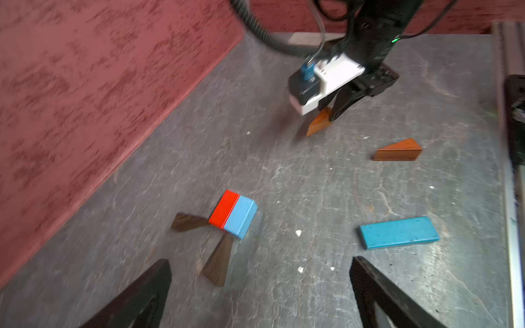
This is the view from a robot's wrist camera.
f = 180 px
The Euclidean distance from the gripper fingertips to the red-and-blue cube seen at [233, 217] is 212 millimetres.
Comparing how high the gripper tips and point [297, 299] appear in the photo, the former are higher.
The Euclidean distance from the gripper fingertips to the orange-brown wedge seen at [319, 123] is 285 millimetres.
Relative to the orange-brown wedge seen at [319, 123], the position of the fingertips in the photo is lower.
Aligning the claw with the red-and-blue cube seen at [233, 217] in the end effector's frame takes 45 millimetres to the left and 122 millimetres down.
